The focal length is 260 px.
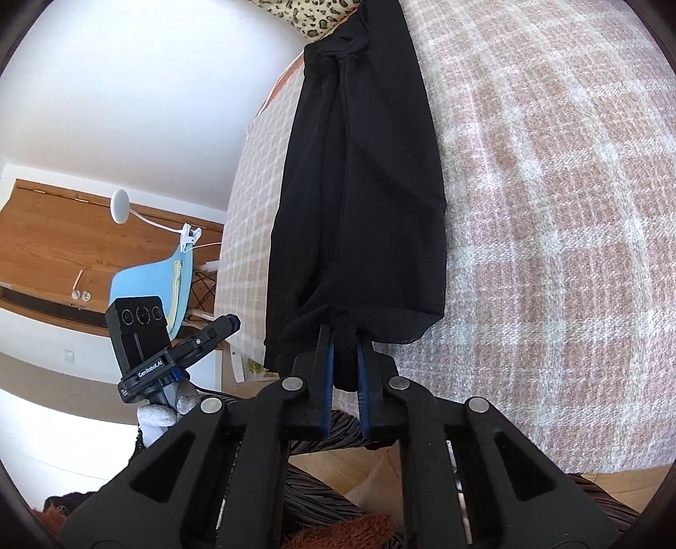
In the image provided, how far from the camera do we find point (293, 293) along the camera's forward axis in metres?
0.23

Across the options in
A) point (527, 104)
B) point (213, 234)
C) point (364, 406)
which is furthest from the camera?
point (213, 234)

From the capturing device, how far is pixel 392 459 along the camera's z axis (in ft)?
1.34

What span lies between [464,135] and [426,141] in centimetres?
2.7

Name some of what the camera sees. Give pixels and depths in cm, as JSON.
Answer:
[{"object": "garment", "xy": [359, 190], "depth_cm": 18.2}, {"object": "blue chair", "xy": [148, 275], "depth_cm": 100.7}, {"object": "white clip lamp", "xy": [121, 205], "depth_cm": 53.7}]

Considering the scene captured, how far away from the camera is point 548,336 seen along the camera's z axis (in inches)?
3.35

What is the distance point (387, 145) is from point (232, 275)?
0.37 meters

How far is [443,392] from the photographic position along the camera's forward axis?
12.4cm

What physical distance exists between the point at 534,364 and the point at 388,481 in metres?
0.47

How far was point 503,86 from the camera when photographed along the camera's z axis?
0.359 feet

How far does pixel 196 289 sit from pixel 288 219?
0.96 metres

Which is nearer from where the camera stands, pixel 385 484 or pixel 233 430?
pixel 233 430

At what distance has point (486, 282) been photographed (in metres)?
0.12

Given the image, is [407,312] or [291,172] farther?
[291,172]

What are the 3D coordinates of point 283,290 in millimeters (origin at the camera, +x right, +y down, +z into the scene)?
(-54, 22, 251)

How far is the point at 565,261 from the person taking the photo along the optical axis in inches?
3.29

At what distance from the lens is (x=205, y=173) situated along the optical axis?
1228 mm

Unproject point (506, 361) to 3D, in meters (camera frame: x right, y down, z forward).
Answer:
(0.078, 0.044, 0.099)
